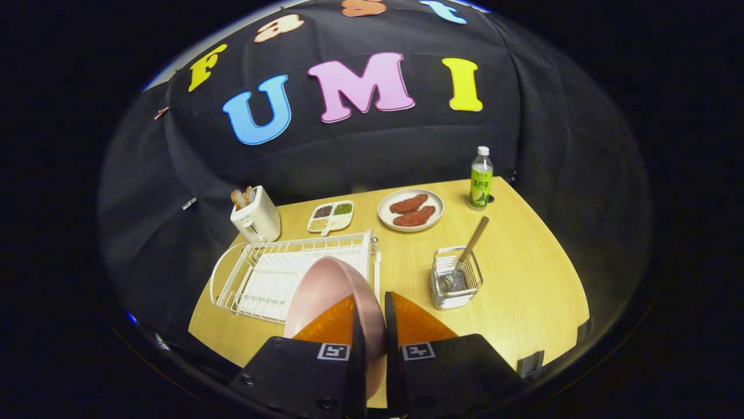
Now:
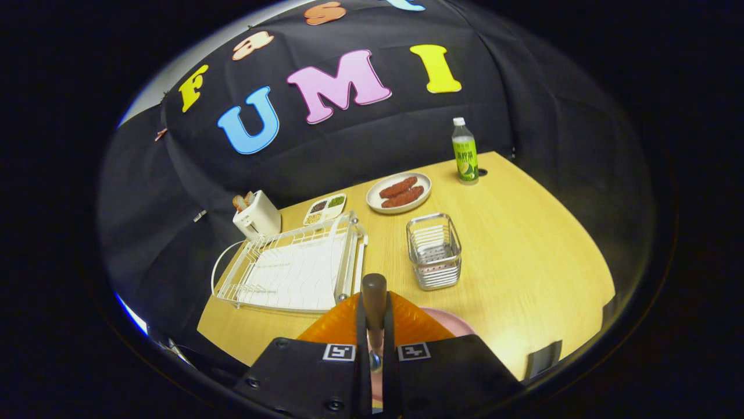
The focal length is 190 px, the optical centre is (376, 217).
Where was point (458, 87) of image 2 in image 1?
[479, 107]
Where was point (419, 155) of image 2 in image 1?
[428, 170]
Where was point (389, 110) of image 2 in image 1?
[407, 121]
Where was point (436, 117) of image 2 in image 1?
[452, 134]
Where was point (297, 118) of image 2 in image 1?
[311, 114]
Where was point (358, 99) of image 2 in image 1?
[379, 104]
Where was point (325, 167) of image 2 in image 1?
[332, 170]
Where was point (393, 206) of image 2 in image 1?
[406, 225]
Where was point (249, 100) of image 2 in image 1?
[262, 87]
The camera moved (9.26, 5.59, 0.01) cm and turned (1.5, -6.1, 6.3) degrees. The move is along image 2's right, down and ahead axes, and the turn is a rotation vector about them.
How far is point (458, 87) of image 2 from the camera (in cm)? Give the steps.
Same point in image 1: (479, 107)
Lens distortion: too large to triangulate
Depth ≈ 53.9 cm
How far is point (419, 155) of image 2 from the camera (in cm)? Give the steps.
Same point in image 1: (428, 170)
Lens distortion: too large to triangulate
Depth ≈ 72.3 cm
